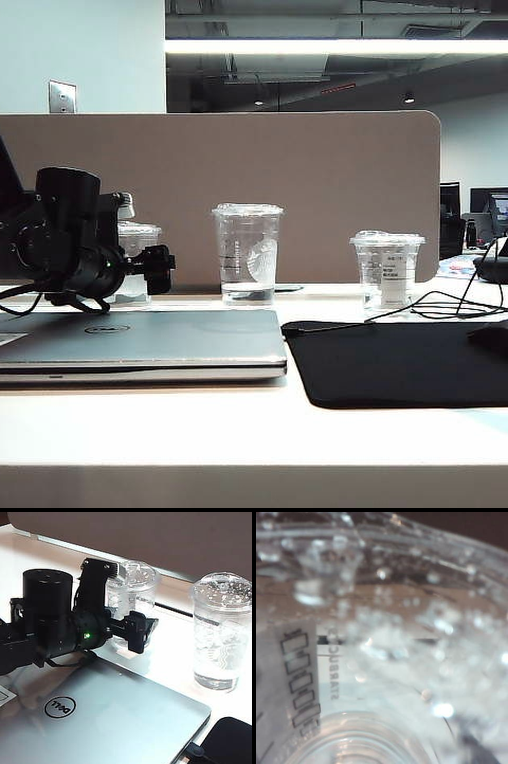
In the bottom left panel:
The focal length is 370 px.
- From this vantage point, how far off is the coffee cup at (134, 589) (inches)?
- around 21.8 in
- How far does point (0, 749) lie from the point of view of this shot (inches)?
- around 16.6 in
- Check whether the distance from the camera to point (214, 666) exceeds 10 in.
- yes
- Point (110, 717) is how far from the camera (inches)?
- around 18.1 in
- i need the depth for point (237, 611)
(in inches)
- around 17.2 in
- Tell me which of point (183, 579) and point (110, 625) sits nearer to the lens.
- point (110, 625)
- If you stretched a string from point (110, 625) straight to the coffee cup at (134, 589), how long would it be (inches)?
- around 2.7 in
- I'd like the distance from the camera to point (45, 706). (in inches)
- around 18.8 in
